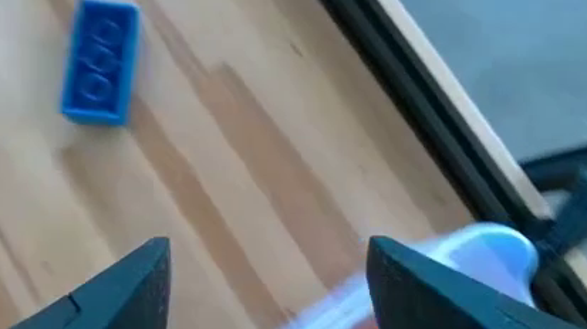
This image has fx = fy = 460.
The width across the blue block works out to three centimetres.
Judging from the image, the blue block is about seven centimetres long.
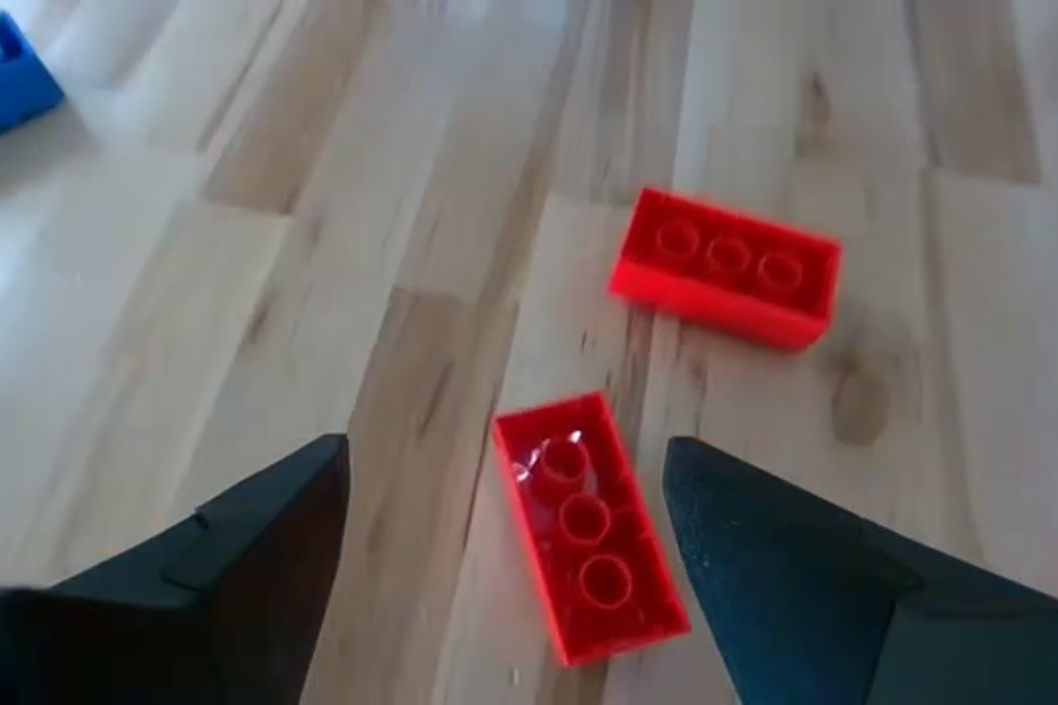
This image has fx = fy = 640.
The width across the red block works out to three centimetres.
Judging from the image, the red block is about six centimetres long.
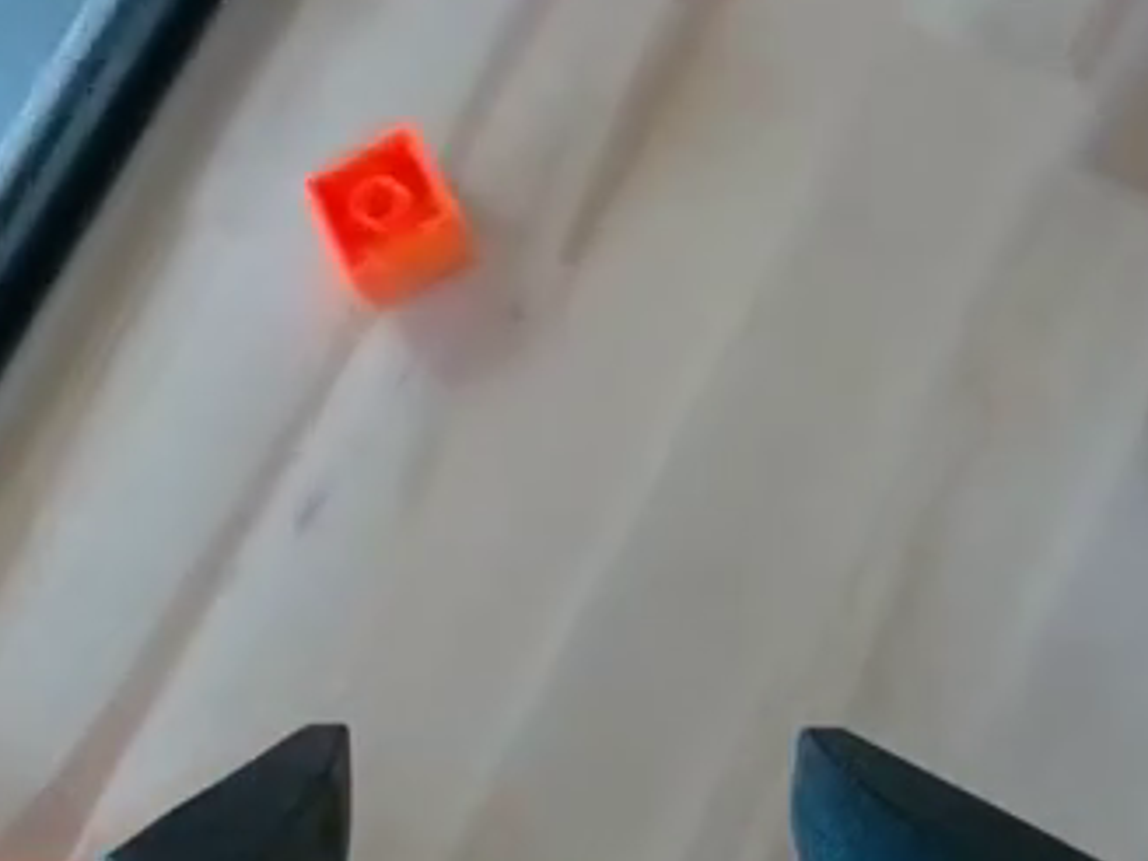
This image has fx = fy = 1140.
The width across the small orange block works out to three centimetres.
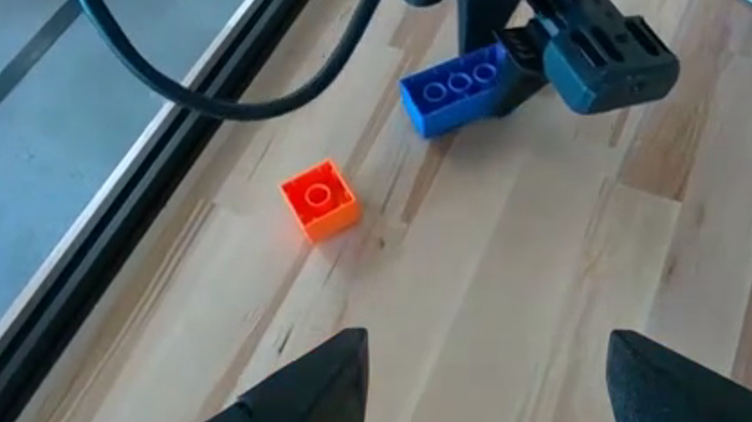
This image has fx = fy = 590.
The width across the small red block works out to three centimetres.
